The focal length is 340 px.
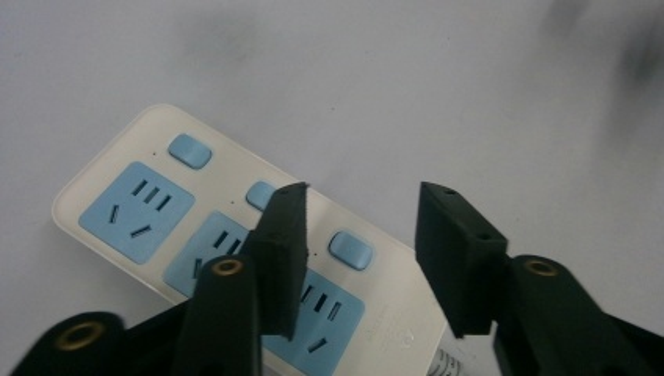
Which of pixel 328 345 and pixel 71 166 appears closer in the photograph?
pixel 328 345

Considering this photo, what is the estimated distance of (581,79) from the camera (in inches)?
9.55

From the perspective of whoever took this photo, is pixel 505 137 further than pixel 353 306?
Yes

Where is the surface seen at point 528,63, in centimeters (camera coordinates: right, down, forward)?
(14.0, -8.9, 24.1)

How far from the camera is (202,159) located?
153 millimetres

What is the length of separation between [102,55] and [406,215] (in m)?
0.200

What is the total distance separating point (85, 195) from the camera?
14.2 cm

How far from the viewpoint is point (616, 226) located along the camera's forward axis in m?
0.203

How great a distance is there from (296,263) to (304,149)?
118 mm

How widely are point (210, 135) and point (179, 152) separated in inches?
0.64

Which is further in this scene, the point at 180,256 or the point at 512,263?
the point at 180,256

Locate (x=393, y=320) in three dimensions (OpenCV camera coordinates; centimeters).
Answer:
(2.5, 5.4, 13.9)

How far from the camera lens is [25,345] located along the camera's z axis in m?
0.144

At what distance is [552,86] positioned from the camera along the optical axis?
23.6 cm

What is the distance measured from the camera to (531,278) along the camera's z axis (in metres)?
0.065

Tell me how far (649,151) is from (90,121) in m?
0.348

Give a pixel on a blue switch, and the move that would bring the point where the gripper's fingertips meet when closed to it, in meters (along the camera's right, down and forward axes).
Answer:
(350, 249), offset (-0.002, 0.019, 0.034)

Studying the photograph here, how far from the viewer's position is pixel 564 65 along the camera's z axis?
0.804ft
